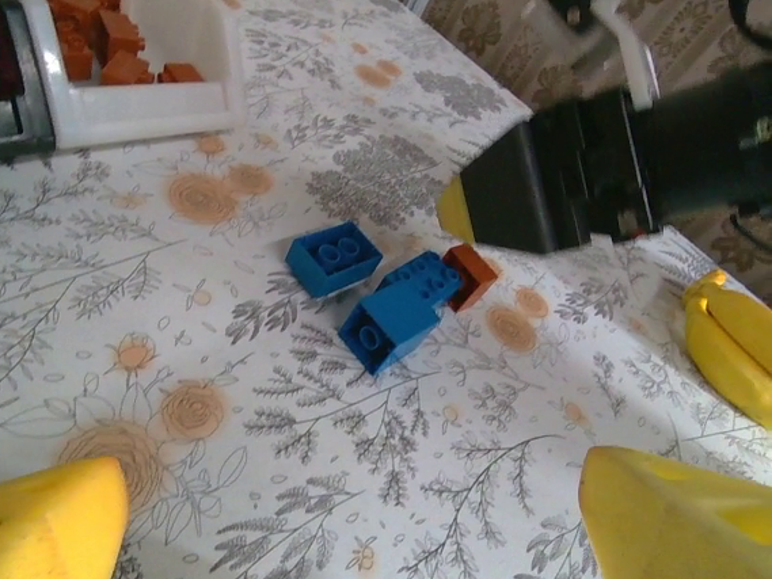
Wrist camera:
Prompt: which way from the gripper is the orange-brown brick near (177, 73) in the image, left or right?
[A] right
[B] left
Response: [B]

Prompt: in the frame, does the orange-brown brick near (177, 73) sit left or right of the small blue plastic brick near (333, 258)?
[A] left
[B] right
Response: [A]

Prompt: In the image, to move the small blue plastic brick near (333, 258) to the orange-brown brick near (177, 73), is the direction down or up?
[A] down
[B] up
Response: [B]

